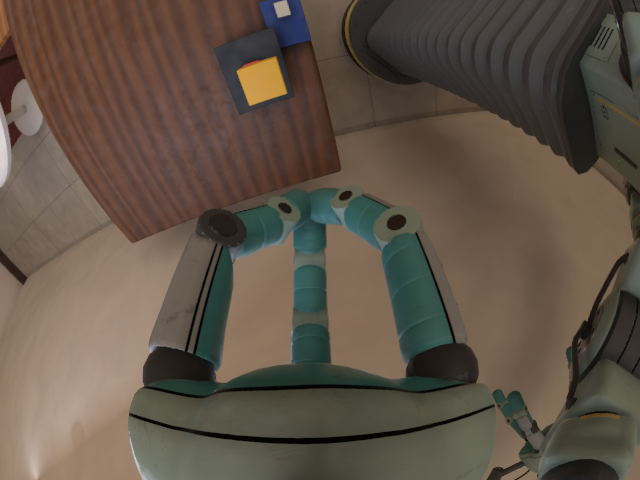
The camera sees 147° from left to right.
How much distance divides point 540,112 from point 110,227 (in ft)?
7.864

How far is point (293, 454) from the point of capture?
0.020 m

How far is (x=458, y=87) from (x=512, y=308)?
65.7 cm

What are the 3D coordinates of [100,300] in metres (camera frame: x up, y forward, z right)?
(-0.323, 0.939, -1.172)

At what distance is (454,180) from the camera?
0.930 metres

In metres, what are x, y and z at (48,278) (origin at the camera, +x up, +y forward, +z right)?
(-0.372, 1.350, -2.624)

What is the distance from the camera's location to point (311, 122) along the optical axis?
63.1cm

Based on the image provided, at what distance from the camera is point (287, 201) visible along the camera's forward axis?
113 mm

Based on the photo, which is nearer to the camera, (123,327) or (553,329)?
(553,329)

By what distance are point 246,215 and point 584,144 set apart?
593 mm

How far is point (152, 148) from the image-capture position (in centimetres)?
57.9

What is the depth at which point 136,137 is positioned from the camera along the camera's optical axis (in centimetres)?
54.1

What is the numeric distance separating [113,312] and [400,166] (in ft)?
5.001

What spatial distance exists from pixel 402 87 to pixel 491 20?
1092mm

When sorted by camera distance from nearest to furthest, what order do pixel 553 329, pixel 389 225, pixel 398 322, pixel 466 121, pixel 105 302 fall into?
pixel 398 322, pixel 389 225, pixel 553 329, pixel 105 302, pixel 466 121

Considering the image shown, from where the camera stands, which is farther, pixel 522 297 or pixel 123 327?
pixel 123 327

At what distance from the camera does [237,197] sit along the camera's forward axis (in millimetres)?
760

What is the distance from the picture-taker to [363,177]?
107.3 cm

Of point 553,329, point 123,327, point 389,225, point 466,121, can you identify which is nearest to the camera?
point 389,225

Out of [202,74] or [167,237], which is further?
[167,237]

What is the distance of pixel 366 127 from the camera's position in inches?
56.16

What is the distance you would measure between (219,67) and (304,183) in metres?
0.707

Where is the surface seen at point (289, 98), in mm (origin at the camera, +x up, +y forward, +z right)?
(368, 573, -79)
